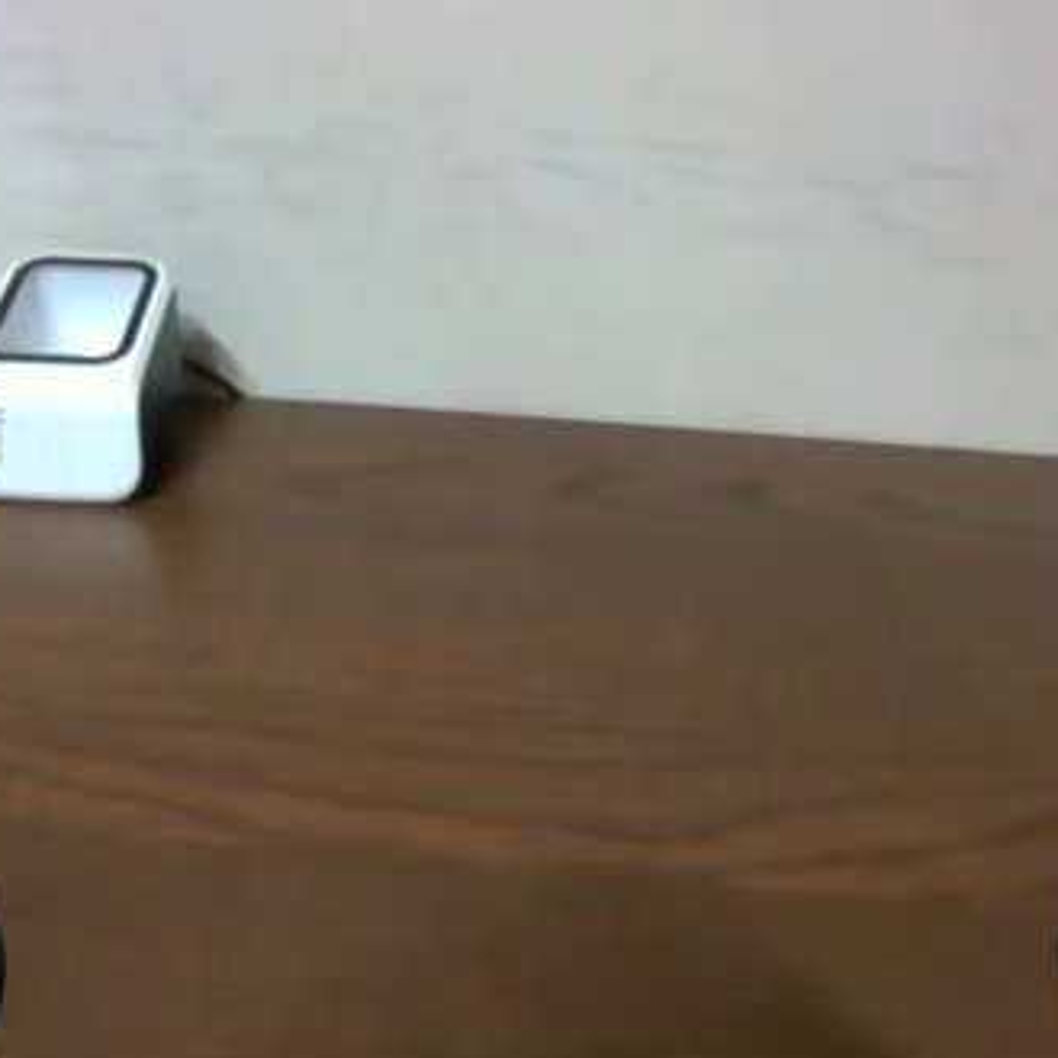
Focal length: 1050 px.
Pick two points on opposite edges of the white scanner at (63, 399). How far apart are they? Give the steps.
True size: about 12.1 cm
Edges: (60, 500), (69, 259)
Apparent size = sqrt((69 - 60)^2 + (500 - 259)^2) = 241 px
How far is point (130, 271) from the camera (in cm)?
50.9
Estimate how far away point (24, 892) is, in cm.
29.9
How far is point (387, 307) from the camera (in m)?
0.570
